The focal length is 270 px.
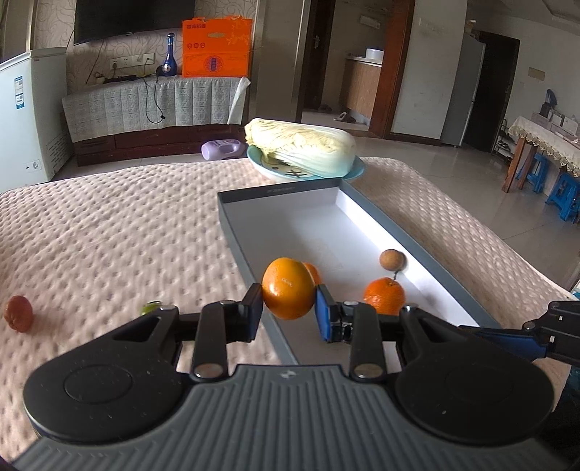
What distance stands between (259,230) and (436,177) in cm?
208.7

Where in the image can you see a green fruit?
(150, 308)

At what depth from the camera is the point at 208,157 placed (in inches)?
58.98

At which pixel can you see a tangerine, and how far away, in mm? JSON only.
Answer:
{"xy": [384, 295], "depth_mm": 212}

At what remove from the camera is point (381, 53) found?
2428 mm

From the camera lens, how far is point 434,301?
9.47 inches

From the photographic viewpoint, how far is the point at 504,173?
8.315 feet

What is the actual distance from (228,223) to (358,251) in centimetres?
14.8

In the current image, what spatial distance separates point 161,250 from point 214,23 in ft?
4.83

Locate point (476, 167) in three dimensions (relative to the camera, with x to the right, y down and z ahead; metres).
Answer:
(2.101, -0.675, 2.472)

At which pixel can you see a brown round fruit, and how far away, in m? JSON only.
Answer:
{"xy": [392, 260], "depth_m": 0.268}

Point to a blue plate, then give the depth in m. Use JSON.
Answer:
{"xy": [359, 169], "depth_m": 0.435}

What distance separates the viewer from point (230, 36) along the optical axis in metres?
1.22

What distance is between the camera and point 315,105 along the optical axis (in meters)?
3.14

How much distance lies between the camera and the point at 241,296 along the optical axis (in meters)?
0.24

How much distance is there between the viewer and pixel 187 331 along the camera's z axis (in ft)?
0.29

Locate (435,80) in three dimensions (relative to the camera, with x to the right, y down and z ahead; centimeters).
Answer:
(150.3, -150.9, 220.4)

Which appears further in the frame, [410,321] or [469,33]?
[469,33]

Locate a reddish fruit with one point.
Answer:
[18, 313]

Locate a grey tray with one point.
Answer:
(232, 225)

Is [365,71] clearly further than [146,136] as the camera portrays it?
Yes

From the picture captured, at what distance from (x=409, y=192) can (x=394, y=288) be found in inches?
11.61

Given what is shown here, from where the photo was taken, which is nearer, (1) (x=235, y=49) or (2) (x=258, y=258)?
(2) (x=258, y=258)
